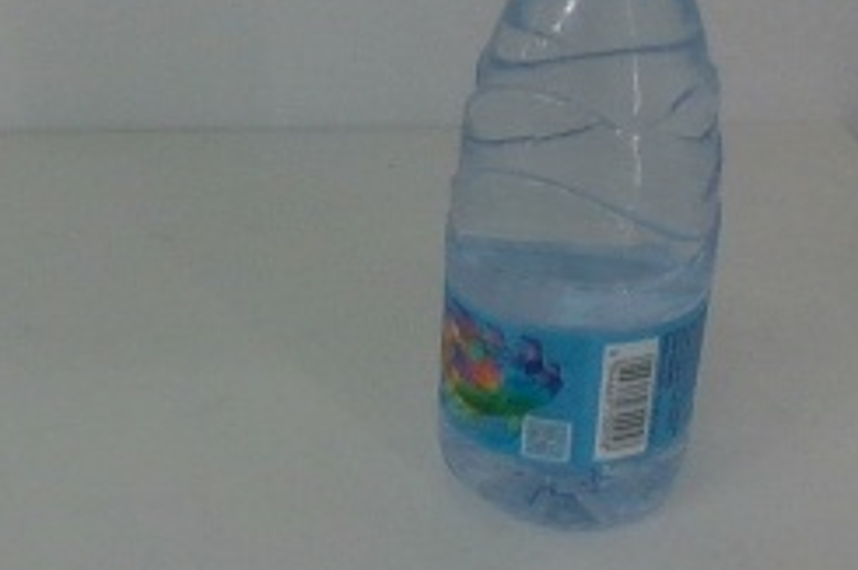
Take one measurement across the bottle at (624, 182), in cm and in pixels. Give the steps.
Physical span ~ 6.0 cm
Edges: (455, 169), (717, 190)
Span in the image = sqrt((717 - 455)**2 + (190 - 169)**2) = 263 px
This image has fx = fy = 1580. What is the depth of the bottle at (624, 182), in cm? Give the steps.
Distance = focal length * physical span / span in the image = 1580 * 6.0 / 263 = 36.0 cm
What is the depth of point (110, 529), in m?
0.407
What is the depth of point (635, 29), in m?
0.343
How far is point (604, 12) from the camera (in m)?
0.342
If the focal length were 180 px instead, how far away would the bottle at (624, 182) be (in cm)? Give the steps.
Distance = focal length * physical span / span in the image = 180 * 6.0 / 263 = 4.1 cm
